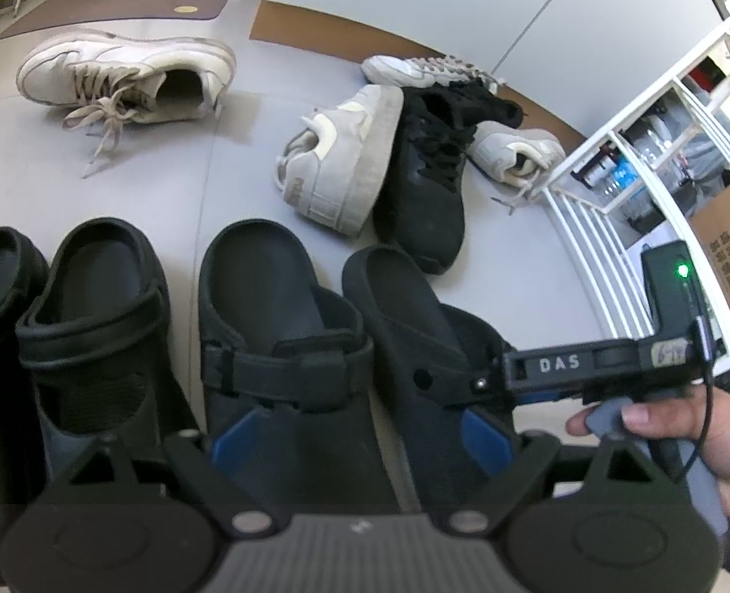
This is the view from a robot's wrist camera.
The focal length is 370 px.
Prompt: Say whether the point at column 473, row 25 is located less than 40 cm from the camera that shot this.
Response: No

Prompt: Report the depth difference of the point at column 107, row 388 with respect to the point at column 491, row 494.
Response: 10.1 cm

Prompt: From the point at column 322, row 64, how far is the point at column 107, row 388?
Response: 65.0 cm

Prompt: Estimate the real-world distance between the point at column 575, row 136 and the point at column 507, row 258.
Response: 65.8 cm

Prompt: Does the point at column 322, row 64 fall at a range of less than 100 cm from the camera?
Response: Yes

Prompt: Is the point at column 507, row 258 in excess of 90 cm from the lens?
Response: No

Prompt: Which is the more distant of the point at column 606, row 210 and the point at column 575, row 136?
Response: The point at column 575, row 136

